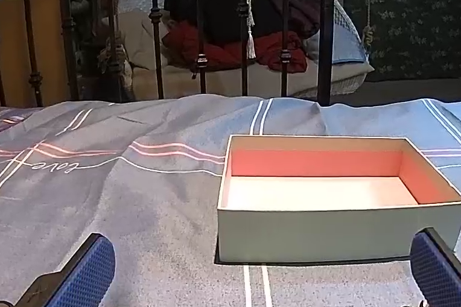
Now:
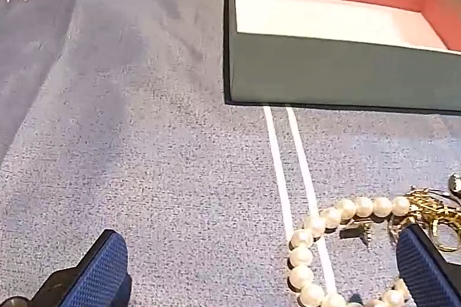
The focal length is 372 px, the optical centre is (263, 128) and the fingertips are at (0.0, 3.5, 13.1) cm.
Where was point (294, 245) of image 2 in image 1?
out of view
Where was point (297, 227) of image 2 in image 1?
out of view
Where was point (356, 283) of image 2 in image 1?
out of view
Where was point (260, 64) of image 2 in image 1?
[243, 233]
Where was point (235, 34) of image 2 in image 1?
[223, 211]
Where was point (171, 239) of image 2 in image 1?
out of view
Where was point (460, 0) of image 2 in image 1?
[424, 160]
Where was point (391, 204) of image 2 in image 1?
out of view
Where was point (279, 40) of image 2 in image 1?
[258, 214]
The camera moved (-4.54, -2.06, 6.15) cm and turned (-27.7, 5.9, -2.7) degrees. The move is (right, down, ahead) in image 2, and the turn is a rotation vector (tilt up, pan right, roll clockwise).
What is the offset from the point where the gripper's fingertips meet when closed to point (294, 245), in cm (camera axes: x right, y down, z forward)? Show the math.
Match in image 1: out of view, so can't triangulate
Estimated depth ≈ 15.4 cm
Right of the camera ≈ 1.3 cm
Down from the camera ≈ 5.0 cm
Offset = (right, down, depth) - fingertips = (1.3, 5.0, 15.4) - (0.0, 3.5, 13.1) = (1.3, 1.5, 2.3) cm
Is that point where the fingertips would close? no
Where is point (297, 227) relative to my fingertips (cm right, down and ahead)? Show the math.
Match in image 1: out of view, so can't triangulate
Estimated depth ≈ 16.5 cm
Right of the camera = (x - centre x) * depth / focal length = (297 - 263) * 16.5 / 372 = 1.5 cm
Down from the camera = (y - centre y) * depth / focal length = (227 - 128) * 16.5 / 372 = 4.4 cm
Offset = (right, down, depth) - fingertips = (1.5, 4.4, 16.5) - (0.0, 3.5, 13.1) = (1.5, 0.9, 3.4) cm
Is that point where the fingertips would close? no
